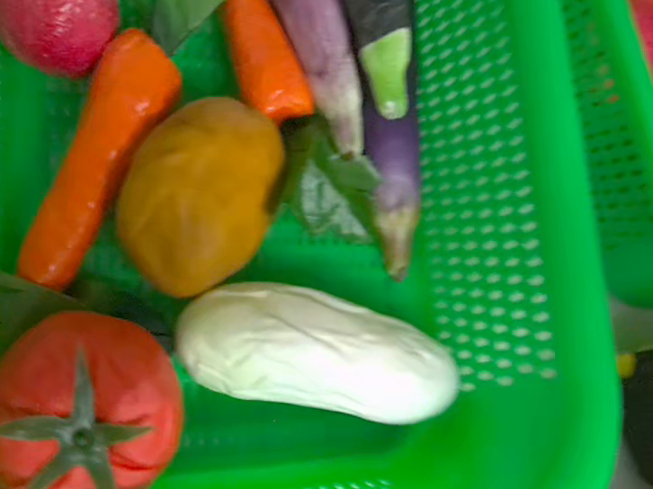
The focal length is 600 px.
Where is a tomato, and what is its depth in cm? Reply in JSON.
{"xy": [40, 433], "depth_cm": 20.4}
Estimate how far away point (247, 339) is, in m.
0.25
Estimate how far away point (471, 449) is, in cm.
26.4
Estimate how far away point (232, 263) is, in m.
0.26
